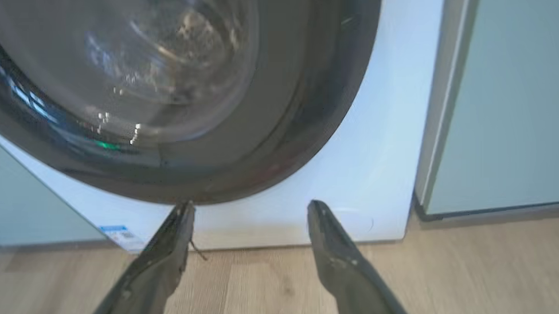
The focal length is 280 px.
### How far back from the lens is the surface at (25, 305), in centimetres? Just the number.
61.4

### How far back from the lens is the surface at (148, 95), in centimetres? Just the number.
35.2

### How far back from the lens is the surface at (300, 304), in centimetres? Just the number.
50.9

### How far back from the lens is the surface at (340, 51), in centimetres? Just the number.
25.0

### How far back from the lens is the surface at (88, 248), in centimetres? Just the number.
70.3

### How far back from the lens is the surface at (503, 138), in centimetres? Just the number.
38.4

